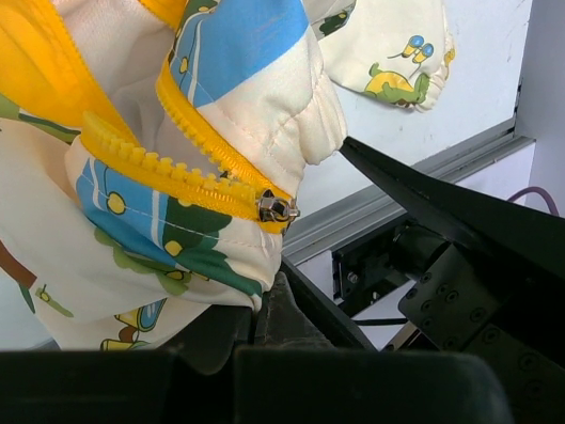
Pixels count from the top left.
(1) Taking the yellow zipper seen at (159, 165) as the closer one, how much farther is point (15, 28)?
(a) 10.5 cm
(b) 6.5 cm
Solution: (a) 10.5 cm
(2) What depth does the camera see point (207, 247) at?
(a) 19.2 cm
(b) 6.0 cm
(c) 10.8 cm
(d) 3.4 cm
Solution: (c) 10.8 cm
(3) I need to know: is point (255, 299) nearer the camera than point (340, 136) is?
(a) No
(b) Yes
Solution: (b) Yes
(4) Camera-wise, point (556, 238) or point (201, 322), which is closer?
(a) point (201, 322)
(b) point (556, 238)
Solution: (a) point (201, 322)
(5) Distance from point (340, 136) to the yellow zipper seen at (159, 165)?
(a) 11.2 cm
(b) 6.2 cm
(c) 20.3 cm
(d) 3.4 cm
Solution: (b) 6.2 cm
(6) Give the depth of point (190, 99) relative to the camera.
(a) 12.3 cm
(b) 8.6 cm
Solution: (a) 12.3 cm
